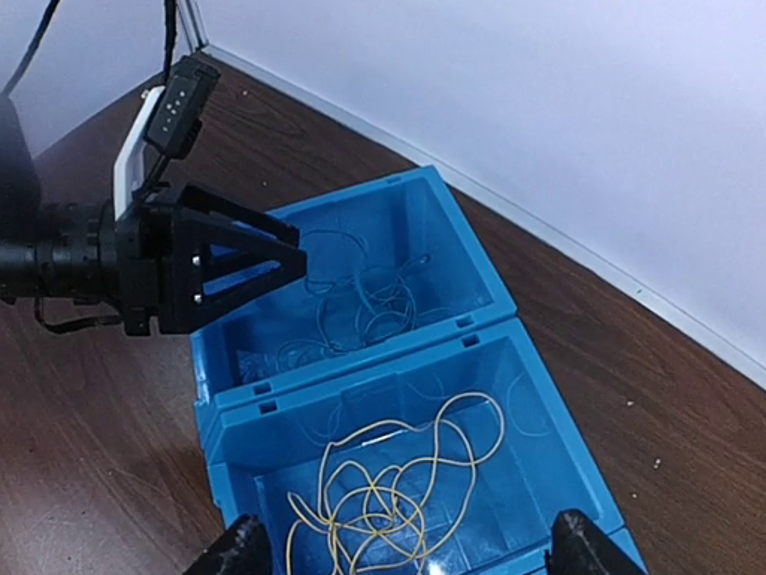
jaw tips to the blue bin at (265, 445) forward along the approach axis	19.2 centimetres
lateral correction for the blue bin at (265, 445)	left
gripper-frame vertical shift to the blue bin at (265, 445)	15.7 centimetres down
